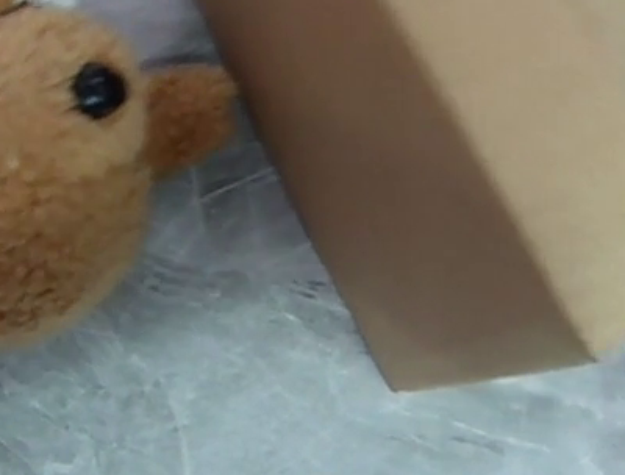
Could you tell me how far apart pixel (x=192, y=377) and pixel (x=402, y=261) really are, in centimetres?
=> I'd say 11.0 centimetres.
Could you tell me how far apart pixel (x=335, y=369) and pixel (x=457, y=233) really are, in centimetres?
=> I'd say 13.4 centimetres.
Could you tell me how far apart pixel (x=358, y=58) and pixel (x=567, y=24) really are, in centimetres?
=> I'd say 5.5 centimetres.
Tell me how far into the scene pixel (x=358, y=58) sits, measured from the camera. (Unit: centimetres)
=> That's 16.7 centimetres.
Quick one: depth of pixel (x=402, y=261), in centimetres?
=> Its depth is about 20.3 centimetres.
